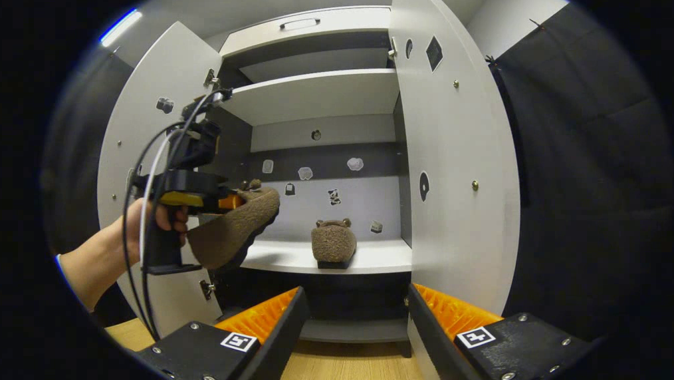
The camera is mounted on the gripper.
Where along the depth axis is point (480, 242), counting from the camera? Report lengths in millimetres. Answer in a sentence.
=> The depth of point (480, 242) is 128 millimetres.
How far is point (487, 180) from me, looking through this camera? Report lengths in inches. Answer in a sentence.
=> The camera sees point (487, 180) at a depth of 4.8 inches.
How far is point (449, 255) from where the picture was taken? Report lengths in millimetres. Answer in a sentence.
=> The estimated depth of point (449, 255) from the camera is 187 millimetres.
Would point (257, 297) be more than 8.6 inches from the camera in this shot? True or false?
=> true
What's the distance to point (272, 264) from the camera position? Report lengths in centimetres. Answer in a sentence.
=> Measured from the camera, point (272, 264) is 40.6 centimetres away.
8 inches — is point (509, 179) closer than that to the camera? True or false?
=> true
